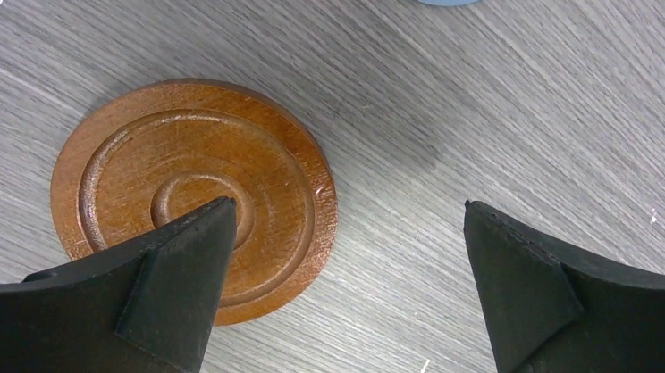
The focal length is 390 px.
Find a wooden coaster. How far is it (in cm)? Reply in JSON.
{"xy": [190, 141], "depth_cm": 14.6}
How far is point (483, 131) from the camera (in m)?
0.168
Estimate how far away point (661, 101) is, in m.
0.173
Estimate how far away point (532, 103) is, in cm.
16.6
